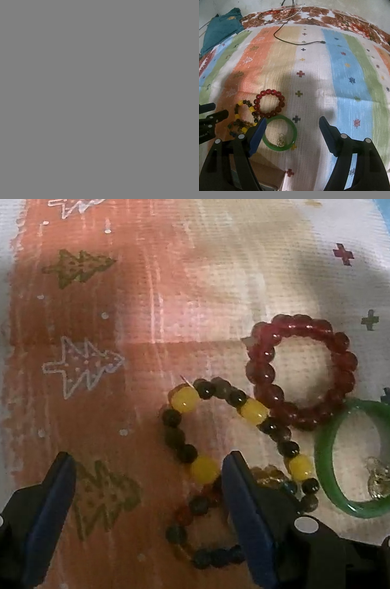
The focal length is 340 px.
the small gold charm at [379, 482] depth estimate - 18cm
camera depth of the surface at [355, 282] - 21cm
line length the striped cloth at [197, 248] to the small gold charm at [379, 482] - 19cm
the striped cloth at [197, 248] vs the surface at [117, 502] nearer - the surface at [117, 502]
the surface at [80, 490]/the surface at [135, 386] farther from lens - the surface at [135, 386]
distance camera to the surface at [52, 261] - 18cm
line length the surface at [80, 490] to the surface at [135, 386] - 6cm
